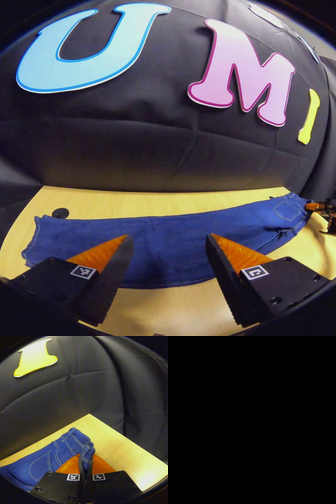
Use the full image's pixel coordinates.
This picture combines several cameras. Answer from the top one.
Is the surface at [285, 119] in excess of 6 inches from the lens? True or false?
true
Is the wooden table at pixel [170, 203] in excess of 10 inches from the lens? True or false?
true
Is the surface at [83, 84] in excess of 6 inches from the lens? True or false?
true
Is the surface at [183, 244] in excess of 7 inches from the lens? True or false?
true
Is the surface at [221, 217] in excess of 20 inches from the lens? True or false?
false
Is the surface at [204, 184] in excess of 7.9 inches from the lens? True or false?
true
